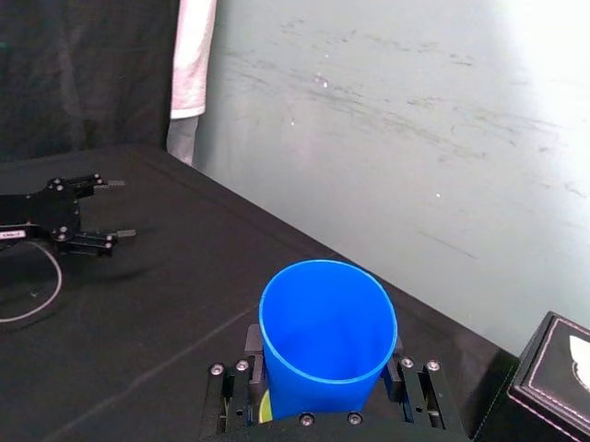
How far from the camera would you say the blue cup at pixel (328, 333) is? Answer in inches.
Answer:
The depth is 7.5 inches.
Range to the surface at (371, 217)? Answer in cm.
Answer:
About 83.3 centimeters.
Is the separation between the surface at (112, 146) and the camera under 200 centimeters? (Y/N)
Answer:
Y
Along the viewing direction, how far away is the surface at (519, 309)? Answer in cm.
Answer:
Looks like 66.2 centimeters.
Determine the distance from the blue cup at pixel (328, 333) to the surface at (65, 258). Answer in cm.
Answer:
Roughly 43.5 centimeters in a straight line.
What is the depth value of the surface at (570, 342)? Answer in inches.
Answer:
Close to 12.7 inches.
